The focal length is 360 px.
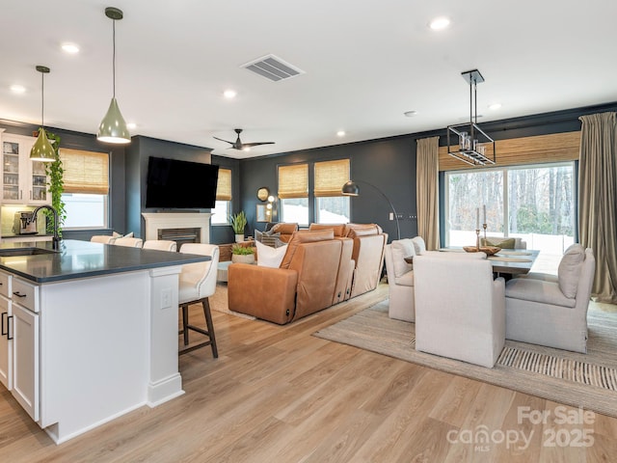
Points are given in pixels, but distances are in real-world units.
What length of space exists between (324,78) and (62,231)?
16.6 ft

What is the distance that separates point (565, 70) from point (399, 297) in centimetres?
288

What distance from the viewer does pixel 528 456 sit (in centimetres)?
178

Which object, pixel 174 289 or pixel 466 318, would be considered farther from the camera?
pixel 466 318

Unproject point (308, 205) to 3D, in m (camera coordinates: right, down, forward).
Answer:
(-0.01, -0.58, 8.16)

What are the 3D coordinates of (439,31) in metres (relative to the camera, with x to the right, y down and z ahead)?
(1.05, -1.61, 2.90)

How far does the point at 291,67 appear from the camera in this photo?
355 centimetres

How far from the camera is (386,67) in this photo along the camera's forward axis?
3.60m

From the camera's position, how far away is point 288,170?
27.5 feet

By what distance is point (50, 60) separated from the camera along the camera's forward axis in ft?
11.0

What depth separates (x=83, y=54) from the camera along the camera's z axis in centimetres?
322

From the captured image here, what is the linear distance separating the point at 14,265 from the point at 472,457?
2.67 metres

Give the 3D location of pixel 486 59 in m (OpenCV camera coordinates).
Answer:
(1.68, -1.63, 3.42)

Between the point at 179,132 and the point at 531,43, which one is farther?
the point at 179,132

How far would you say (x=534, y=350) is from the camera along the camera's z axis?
10.2 feet

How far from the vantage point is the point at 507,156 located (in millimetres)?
5473

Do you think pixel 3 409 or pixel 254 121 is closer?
pixel 3 409

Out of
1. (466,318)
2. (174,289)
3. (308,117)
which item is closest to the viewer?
(174,289)

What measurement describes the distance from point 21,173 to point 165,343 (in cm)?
480

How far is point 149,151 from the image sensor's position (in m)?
6.76

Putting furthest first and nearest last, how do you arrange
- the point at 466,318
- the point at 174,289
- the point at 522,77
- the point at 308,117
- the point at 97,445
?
the point at 308,117, the point at 522,77, the point at 466,318, the point at 174,289, the point at 97,445

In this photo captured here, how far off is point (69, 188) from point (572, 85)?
7.40 metres

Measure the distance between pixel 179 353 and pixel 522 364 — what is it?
8.60 ft
